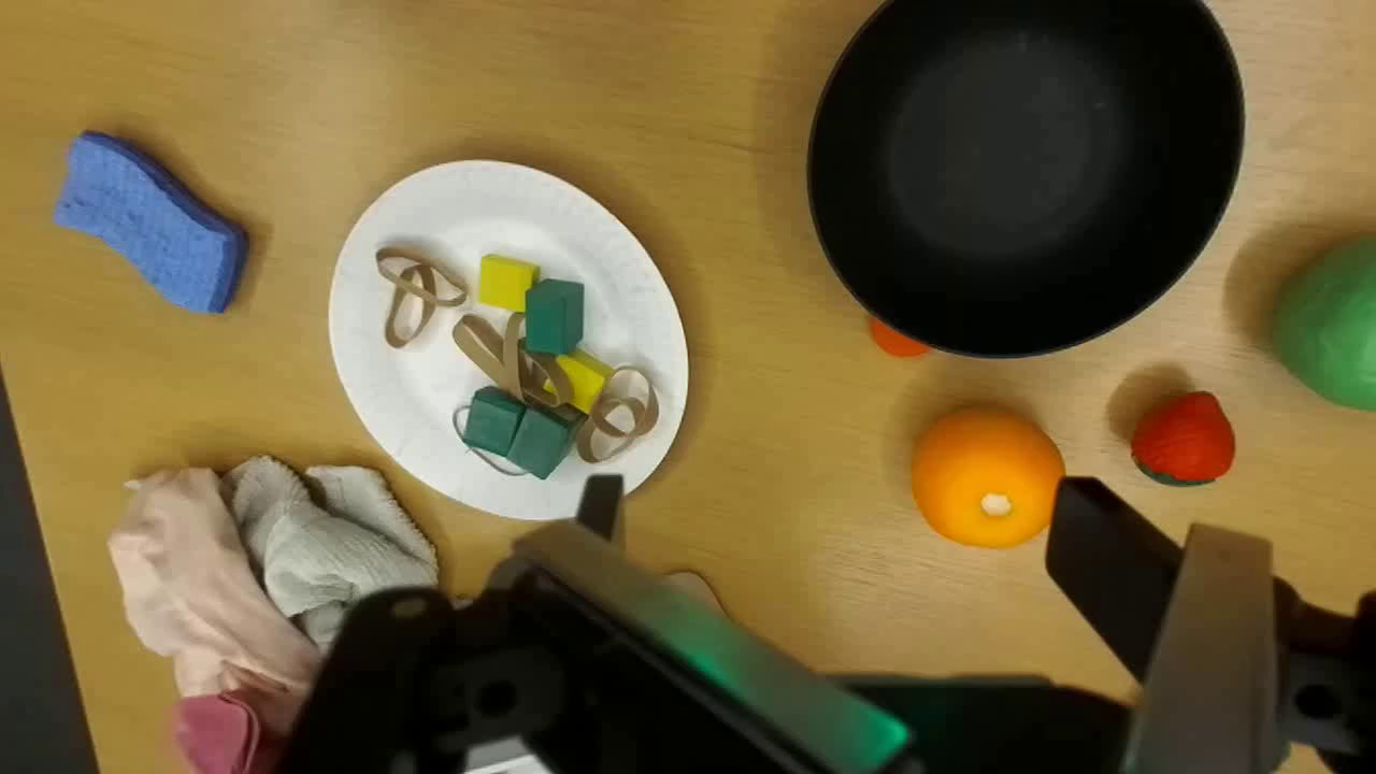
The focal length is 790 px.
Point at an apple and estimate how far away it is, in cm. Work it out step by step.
Location: (1333, 323)
Edges: (1322, 257), (1322, 397)
Size in pixels = 397 - 257 = 140 px
True size ~ 6.4 cm
Distance = focal length * true size / size in pixels = 790 * 6.4 / 140 = 36.1 cm
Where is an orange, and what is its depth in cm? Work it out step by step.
Location: (984, 479)
Edges: (968, 545), (1001, 411)
Size in pixels = sqrt((1001 - 968)**2 + (545 - 411)**2) = 138 px
True size ~ 7.3 cm
Distance = focal length * true size / size in pixels = 790 * 7.3 / 138 = 41.8 cm
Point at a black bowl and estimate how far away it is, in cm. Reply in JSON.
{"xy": [1022, 172], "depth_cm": 39.3}
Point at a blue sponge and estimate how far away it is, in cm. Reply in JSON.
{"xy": [151, 219], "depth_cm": 50.0}
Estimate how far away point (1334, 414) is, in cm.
40.4
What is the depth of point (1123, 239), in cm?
37.8
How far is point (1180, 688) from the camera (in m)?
0.09
